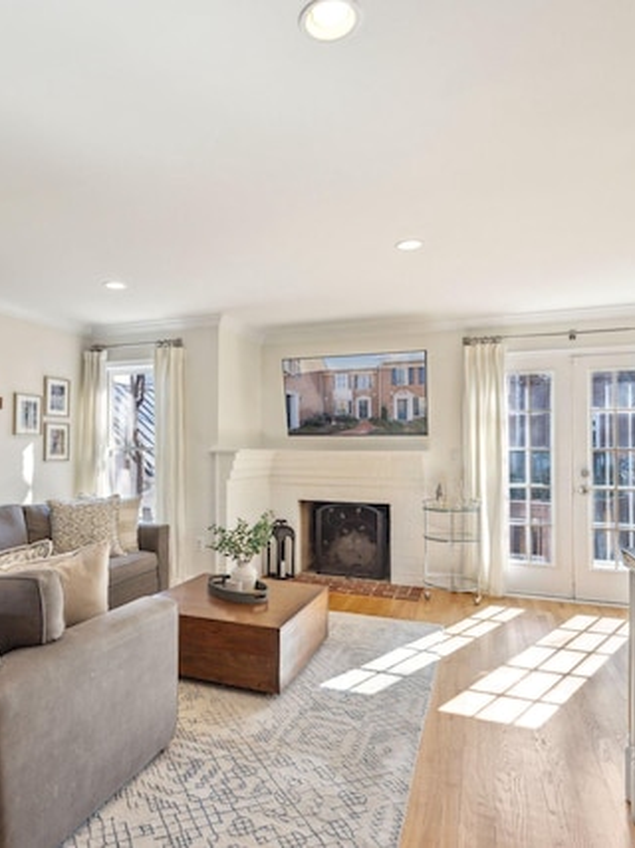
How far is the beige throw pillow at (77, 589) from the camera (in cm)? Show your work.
Edge pixels: (38, 569), (107, 541)
Physical size ≈ 27.5 cm
Size in the image = √((107 − 38)² + (569 − 541)²) = 74 px
Focal length ≈ 560 px
Depth = focal length × physical size ÷ size in the image = 560 × 27.5 ÷ 74 = 208.1 cm
